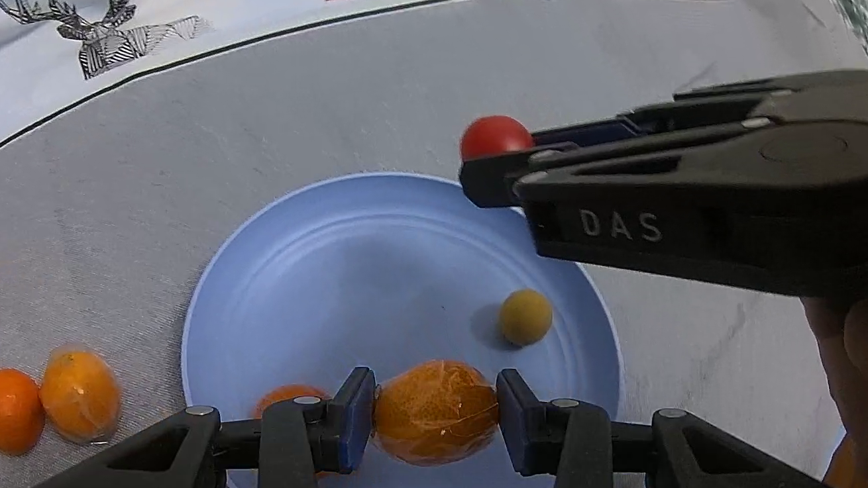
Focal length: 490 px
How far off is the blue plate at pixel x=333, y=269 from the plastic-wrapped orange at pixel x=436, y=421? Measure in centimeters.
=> ~13.6cm
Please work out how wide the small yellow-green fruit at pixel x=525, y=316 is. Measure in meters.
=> ~0.026m
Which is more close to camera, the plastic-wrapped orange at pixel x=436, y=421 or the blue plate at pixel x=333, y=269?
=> the plastic-wrapped orange
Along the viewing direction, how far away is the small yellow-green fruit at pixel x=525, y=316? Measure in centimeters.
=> ~23.1cm
